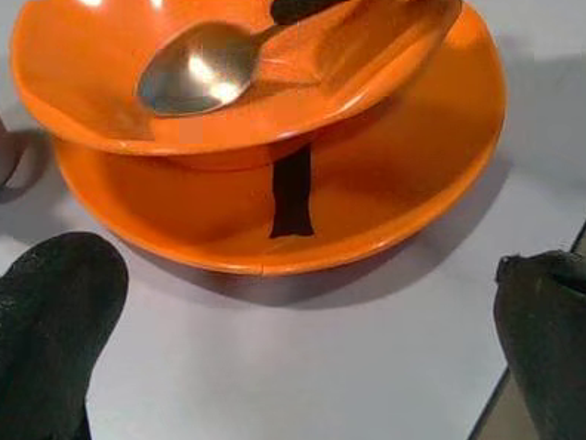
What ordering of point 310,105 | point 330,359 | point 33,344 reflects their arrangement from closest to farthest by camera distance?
point 33,344 < point 330,359 < point 310,105

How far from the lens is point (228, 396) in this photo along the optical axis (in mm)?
205

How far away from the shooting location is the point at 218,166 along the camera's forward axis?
10.05 inches

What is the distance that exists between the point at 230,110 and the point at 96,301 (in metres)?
0.210

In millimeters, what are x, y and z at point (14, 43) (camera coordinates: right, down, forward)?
(-122, -77, 256)

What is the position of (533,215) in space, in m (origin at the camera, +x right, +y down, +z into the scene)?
(0.093, -0.002, 0.241)

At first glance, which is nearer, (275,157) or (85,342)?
(85,342)

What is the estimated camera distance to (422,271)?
22.8 cm

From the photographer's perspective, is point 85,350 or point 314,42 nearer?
point 85,350

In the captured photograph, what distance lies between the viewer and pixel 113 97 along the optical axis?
281 millimetres

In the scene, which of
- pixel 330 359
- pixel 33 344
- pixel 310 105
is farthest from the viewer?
pixel 310 105

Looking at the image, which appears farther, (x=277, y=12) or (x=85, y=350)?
(x=277, y=12)

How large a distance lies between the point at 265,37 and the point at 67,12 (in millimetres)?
97

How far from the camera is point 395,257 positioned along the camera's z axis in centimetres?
23.4

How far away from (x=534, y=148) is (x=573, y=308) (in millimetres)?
202

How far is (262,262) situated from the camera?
219mm

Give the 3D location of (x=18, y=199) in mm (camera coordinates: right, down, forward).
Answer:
(-130, -10, 278)

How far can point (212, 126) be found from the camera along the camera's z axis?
281 mm

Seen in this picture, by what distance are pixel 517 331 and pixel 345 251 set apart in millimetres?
125

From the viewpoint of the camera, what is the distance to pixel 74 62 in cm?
27.5

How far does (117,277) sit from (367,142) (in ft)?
0.616

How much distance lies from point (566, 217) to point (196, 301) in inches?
5.77

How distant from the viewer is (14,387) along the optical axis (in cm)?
6.1
